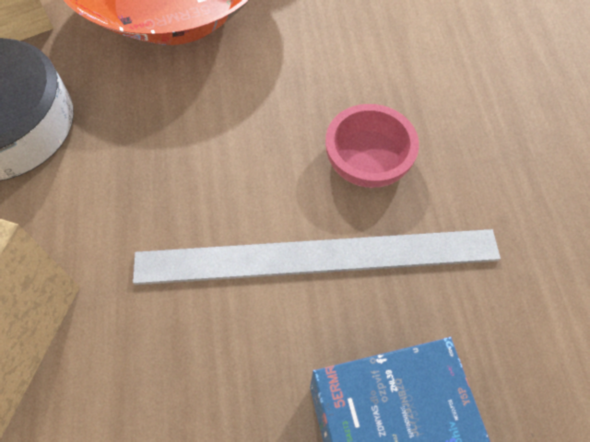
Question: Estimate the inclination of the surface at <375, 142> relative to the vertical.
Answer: 90°

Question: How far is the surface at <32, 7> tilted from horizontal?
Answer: 90°

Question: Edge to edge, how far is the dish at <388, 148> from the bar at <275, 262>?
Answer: 1 inch

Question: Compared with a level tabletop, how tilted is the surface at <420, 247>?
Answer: 0°

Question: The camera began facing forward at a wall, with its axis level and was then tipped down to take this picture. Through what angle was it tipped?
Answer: 63°

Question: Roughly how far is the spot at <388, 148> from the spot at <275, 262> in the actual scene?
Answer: 4 inches

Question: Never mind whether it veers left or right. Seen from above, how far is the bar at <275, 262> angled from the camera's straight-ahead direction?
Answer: 85°

